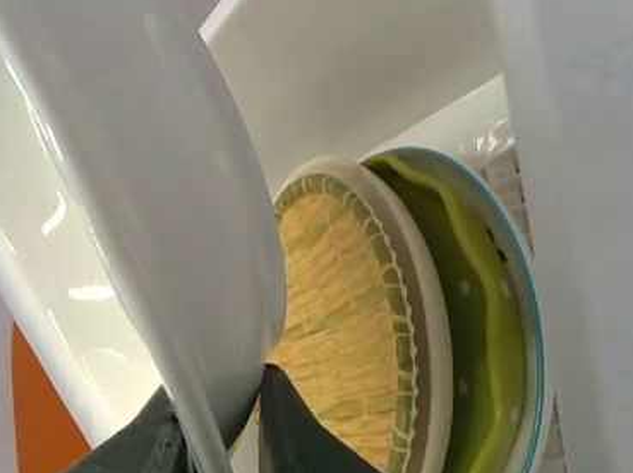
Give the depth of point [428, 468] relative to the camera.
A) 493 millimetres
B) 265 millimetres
B) 265 millimetres
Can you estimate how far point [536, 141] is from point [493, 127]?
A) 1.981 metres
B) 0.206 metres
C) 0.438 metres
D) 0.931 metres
B) 0.206 metres
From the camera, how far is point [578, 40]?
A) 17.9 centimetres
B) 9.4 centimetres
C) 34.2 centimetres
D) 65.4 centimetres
A) 17.9 centimetres
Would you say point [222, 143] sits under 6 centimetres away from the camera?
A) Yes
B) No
B) No
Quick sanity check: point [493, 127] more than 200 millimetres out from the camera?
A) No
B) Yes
B) Yes
